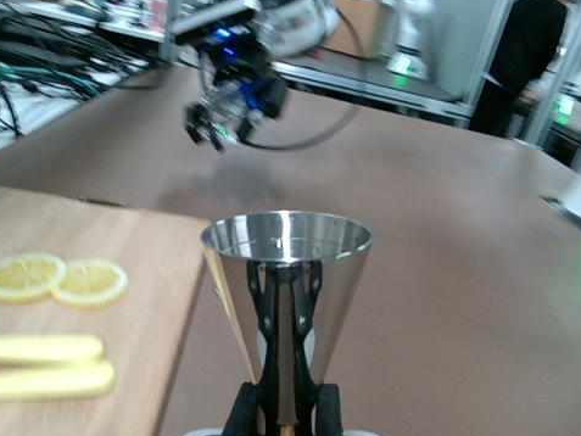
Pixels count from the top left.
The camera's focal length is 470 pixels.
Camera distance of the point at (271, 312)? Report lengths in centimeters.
Approximately 11.0 cm

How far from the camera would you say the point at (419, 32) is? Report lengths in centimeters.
Approximately 266.0 cm

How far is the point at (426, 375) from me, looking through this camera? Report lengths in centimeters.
Approximately 39.2 cm

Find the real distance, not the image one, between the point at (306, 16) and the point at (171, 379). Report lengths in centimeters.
Approximately 49.2 cm

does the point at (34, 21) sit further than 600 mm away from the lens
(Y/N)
Y

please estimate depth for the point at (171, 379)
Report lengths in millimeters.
Approximately 325 mm

